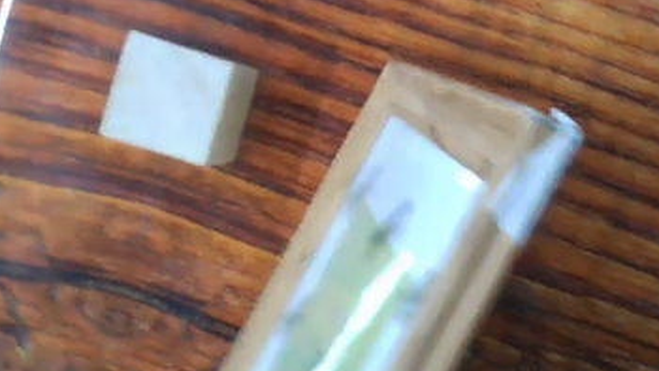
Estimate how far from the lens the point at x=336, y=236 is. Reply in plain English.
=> Estimated at 47.8 centimeters.
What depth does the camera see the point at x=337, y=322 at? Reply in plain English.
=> Looks like 41.1 centimeters.
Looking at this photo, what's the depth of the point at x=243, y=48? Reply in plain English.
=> Around 52.6 centimeters.
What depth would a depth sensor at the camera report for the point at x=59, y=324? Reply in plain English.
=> The depth is 55.3 centimeters.
